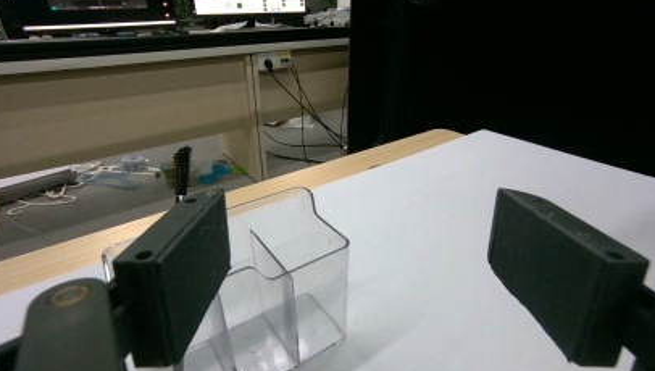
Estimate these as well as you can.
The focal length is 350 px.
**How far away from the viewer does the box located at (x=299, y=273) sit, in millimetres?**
200 mm

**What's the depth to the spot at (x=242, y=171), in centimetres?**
206.1 cm

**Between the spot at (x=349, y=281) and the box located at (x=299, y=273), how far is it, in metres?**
0.124 m

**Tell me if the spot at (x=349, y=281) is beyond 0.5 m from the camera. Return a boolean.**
false

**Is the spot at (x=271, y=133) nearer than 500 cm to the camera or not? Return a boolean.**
true

